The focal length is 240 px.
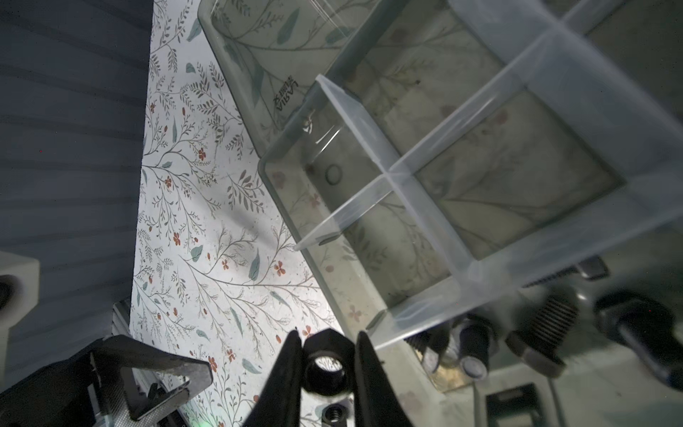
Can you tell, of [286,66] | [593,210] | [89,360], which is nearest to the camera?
[593,210]

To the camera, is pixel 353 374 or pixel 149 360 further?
pixel 149 360

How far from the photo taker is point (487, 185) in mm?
140

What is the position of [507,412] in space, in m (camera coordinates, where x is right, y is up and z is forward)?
(0.088, -0.094, 0.118)

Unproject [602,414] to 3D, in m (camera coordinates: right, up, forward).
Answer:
(0.139, -0.098, 0.122)

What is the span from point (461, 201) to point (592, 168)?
0.058m

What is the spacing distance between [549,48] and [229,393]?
395mm

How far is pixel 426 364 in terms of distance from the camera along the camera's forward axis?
14.1cm

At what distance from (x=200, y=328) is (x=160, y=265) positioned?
12.2cm

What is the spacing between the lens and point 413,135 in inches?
6.29

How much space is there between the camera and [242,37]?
239 mm

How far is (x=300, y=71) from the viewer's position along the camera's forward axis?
0.672 feet

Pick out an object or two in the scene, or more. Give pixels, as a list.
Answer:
- black hex nut [324, 364]

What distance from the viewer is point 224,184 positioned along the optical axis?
0.271 m

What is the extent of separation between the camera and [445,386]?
0.525 feet

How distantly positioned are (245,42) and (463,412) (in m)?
0.337

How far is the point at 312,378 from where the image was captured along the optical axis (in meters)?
0.088

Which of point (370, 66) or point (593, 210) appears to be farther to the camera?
point (370, 66)
